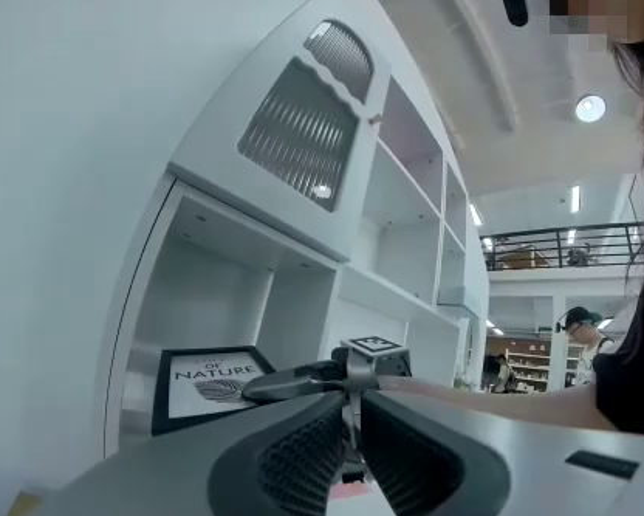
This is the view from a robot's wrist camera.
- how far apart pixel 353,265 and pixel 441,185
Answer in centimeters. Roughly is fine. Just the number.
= 60
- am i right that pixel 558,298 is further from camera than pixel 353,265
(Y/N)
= Y
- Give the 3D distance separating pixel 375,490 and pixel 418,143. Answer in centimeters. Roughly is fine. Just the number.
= 116
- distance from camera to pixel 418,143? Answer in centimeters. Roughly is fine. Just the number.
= 84
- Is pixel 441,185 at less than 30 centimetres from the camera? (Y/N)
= N
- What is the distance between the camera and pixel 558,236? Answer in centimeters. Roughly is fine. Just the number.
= 304
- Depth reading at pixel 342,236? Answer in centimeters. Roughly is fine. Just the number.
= 39
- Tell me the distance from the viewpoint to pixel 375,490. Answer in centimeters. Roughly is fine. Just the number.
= 42
